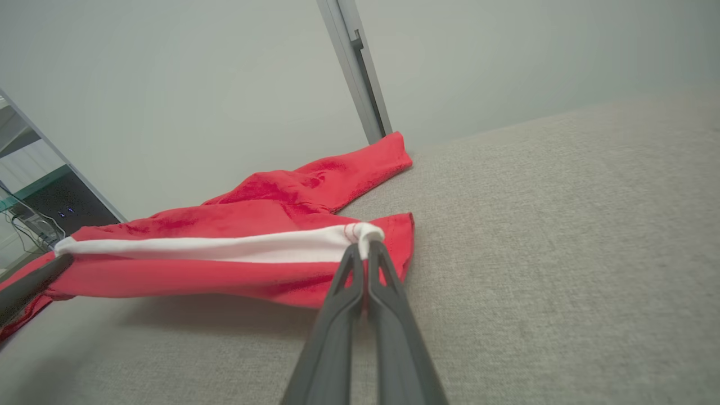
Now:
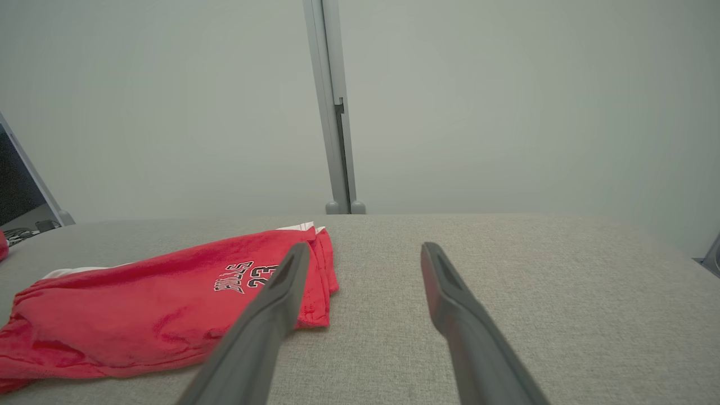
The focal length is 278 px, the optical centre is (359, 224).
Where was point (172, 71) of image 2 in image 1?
[181, 56]
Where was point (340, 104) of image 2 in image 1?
[357, 39]
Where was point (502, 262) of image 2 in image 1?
[609, 153]
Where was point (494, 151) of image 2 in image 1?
[554, 43]
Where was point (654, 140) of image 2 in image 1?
out of view
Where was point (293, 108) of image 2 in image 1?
[307, 59]
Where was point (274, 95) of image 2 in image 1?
[284, 51]
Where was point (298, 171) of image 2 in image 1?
[329, 130]
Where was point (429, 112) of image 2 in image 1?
[463, 16]
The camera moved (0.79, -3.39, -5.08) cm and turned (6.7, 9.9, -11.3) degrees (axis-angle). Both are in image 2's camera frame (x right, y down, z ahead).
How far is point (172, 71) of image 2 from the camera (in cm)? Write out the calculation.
In image 1: (181, 56)
Lens distortion: small
Corrected for the turn = (181, 56) rotated by (-6.7, -9.9, 11.3) degrees = (159, 43)
Parallax in y = 43 - 71 = -28 px
Pixels from centre = 43 - 224 = -181 px
Depth = (focal length * move down - pixels from centre * move ahead) / parallax = (278 * (-3.39) - (-181) * (-5.08)) / (-28) = (-942.42 - 919.48) / (-28) = -1861.9 / (-28) = 66.5 cm
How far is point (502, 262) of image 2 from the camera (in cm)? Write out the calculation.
In image 1: (609, 153)
Lens distortion: too large to triangulate
Estimated depth ≈ 29.7 cm
